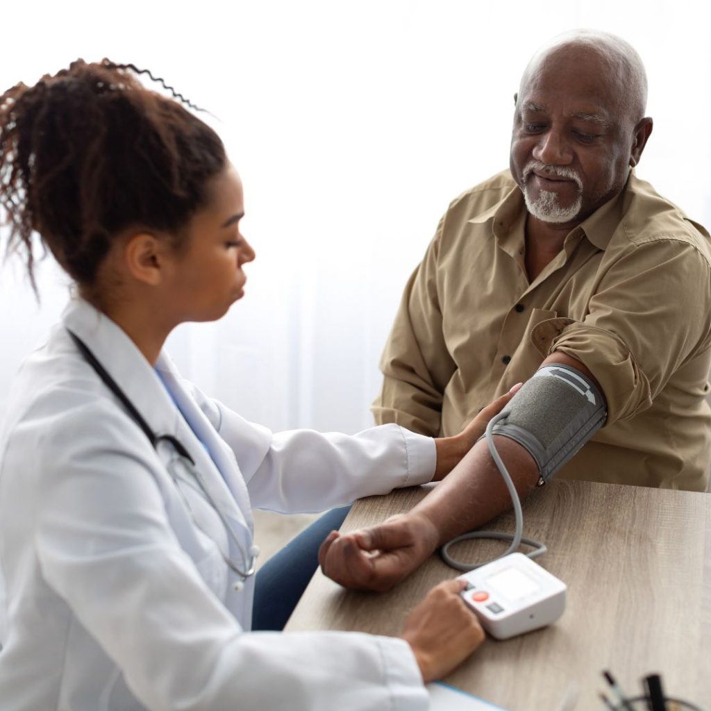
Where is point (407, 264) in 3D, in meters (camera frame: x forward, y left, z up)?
(2.36, -0.14, 0.25)

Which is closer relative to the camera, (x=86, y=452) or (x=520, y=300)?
(x=86, y=452)

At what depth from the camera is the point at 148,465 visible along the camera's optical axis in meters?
0.88

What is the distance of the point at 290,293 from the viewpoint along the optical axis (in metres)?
2.49

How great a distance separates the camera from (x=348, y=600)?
1004 mm

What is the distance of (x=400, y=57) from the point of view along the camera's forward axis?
217 centimetres

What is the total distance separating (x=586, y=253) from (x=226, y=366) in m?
1.33

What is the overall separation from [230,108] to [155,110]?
1489 millimetres

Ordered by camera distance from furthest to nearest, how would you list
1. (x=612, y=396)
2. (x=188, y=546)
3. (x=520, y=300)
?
(x=520, y=300)
(x=612, y=396)
(x=188, y=546)

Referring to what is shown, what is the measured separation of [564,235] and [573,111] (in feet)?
0.78

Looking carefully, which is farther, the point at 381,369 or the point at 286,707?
the point at 381,369

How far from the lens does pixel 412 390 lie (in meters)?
1.71

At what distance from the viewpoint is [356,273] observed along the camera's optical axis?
242 cm

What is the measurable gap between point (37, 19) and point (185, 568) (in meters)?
1.97

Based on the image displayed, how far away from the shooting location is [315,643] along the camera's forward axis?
0.83 meters

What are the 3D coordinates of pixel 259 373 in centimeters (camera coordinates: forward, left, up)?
(258, 29, -5)

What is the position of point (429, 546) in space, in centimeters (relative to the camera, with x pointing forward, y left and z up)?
(109, -9, -24)

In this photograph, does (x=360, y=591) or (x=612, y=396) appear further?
(x=612, y=396)

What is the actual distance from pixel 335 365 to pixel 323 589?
152 centimetres

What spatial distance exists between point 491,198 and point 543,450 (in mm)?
698

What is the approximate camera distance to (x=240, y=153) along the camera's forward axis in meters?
2.35

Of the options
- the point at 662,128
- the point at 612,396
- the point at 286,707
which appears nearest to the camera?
the point at 286,707

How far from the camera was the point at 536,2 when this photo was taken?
6.66 feet
